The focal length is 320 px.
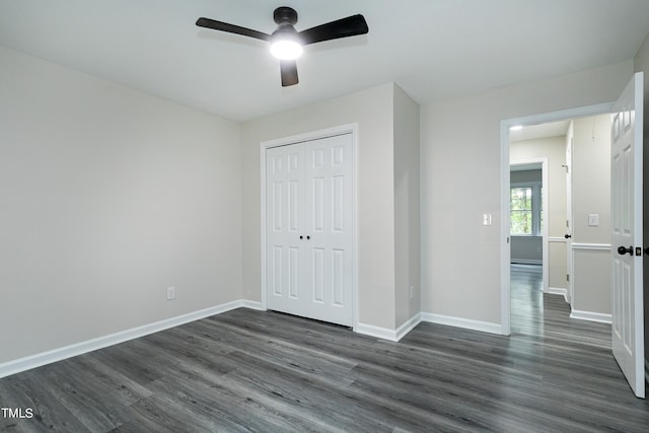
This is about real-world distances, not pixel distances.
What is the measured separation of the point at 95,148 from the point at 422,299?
3.57 meters

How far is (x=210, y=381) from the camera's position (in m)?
2.29

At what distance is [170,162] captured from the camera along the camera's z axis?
11.4ft

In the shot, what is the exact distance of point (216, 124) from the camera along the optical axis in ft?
13.1

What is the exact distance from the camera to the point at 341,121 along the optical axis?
339 centimetres

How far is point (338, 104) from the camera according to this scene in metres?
3.41

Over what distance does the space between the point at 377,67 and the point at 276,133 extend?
159 centimetres

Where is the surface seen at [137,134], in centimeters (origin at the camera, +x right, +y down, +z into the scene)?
(-186, -82, 319)

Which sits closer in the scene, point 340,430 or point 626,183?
point 340,430

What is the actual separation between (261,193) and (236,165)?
53cm

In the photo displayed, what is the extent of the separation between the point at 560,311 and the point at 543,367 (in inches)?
74.9

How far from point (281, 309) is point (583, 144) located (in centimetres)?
405

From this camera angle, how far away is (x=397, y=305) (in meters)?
3.08

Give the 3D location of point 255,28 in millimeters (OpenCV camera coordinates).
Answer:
(-477, -1287, 2207)

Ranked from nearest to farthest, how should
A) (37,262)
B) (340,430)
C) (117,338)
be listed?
(340,430) → (37,262) → (117,338)

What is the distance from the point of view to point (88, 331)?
2.82 m

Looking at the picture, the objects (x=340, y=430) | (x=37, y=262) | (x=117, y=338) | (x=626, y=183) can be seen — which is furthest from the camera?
(x=117, y=338)

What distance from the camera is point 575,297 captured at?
12.0 ft

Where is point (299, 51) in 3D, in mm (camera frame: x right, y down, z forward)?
(-155, -1032, 2008)

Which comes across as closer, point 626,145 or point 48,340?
point 626,145

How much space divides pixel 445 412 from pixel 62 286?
3.04 meters

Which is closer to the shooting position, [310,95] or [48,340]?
[48,340]

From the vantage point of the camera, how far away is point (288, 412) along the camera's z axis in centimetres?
192
